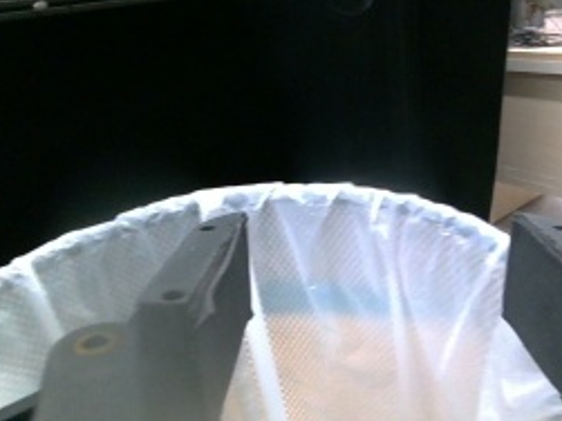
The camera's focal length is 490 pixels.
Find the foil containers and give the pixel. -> Not found.
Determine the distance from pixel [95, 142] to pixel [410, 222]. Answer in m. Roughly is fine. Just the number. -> 1.3
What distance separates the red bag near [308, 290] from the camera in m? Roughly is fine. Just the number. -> Not in the image.
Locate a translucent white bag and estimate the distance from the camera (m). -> [366, 319], 0.3 m
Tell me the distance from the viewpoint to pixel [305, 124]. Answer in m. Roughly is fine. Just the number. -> 1.7
